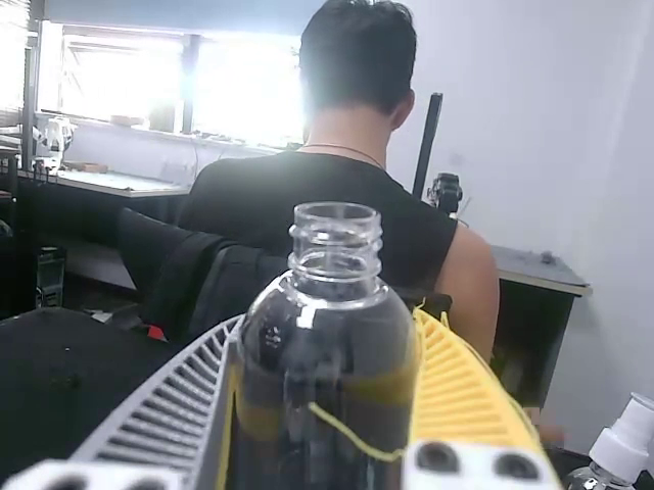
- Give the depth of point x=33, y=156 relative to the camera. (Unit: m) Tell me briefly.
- Maybe 1.82 m.
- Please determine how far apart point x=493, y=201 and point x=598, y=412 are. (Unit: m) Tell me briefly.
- Approximately 0.93 m.
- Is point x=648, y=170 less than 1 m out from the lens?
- No
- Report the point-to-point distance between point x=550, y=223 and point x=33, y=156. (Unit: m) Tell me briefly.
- Just about 2.14 m.
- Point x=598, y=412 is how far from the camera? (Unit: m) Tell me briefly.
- Approximately 1.60 m.
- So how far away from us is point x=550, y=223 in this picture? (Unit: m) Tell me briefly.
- 2.00 m.
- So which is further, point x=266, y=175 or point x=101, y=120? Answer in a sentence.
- Point x=101, y=120 is farther.
